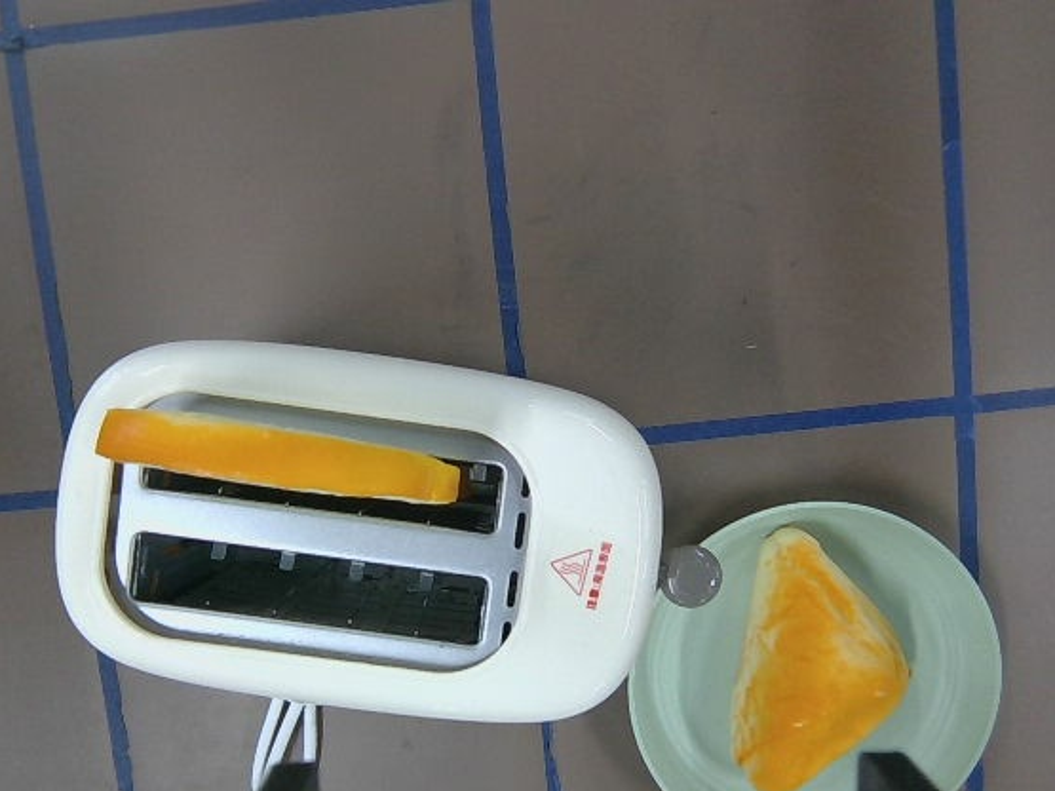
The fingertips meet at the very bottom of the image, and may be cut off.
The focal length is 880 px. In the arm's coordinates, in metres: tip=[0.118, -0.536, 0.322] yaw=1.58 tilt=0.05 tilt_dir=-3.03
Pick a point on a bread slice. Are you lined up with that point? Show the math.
Bread slice: pixel (824, 675)
Where the gripper would land: (554, 590)
Offset right in the picture ≈ 0.136 m
Offset up in the picture ≈ -0.072 m
Picture right, in the arm's axes = (cos(yaw), sin(yaw)) = (cos(1.58), sin(1.58)) = (-0.009, 1.000)
Picture up, in the arm's axes = (-sin(yaw), cos(yaw)) = (-1.000, -0.009)
Move = offset right × picture right + offset up × picture up = 0.136 × (-0.009, 1.000) + (-0.072) × (-1.000, -0.009) = (0.071, 0.137) m
Target = tip + move = (0.118, -0.536) + (0.071, 0.137) = (0.189, -0.399) m
Distance to move = √(0.071² + 0.137²) = 0.154 m
Lined up (within 0.02 m)? 0.154 ≥ 0.02, so no
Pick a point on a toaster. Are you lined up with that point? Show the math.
Toaster: pixel (498, 607)
Where the gripper would land: (554, 590)
Offset right in the picture ≈ -0.021 m
Offset up in the picture ≈ -0.007 m
Picture right, in the arm's axes = (cos(yaw), sin(yaw)) = (cos(1.58), sin(1.58)) = (-0.009, 1.000)
Picture up, in the arm's axes = (-sin(yaw), cos(yaw)) = (-1.000, -0.009)
Move = offset right × picture right + offset up × picture up = -0.021 × (-0.009, 1.000) + (-0.007) × (-1.000, -0.009) = (0.007, -0.021) m
Target = tip + move = (0.118, -0.536) + (0.007, -0.021) = (0.125, -0.557) m
Distance to move = √(0.007² + (-0.021)²) = 0.022 m
Lined up (within 0.02 m)? 0.022 ≥ 0.02, so no
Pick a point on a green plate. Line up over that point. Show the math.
Green plate: pixel (679, 689)
Where the gripper would land: (554, 590)
Offset right in the picture ≈ 0.072 m
Offset up in the picture ≈ -0.093 m
Picture right, in the arm's axes = (cos(yaw), sin(yaw)) = (cos(1.58), sin(1.58)) = (-0.009, 1.000)
Picture up, in the arm's axes = (-sin(yaw), cos(yaw)) = (-1.000, -0.009)
Move = offset right × picture right + offset up × picture up = 0.072 × (-0.009, 1.000) + (-0.093) × (-1.000, -0.009) = (0.092, 0.073) m
Target = tip + move = (0.118, -0.536) + (0.092, 0.073) = (0.210, -0.463) m
Distance to move = √(0.092² + 0.073²) = 0.117 m
Lined up already (within 0.02 m)? 0.117 ≥ 0.02, so no
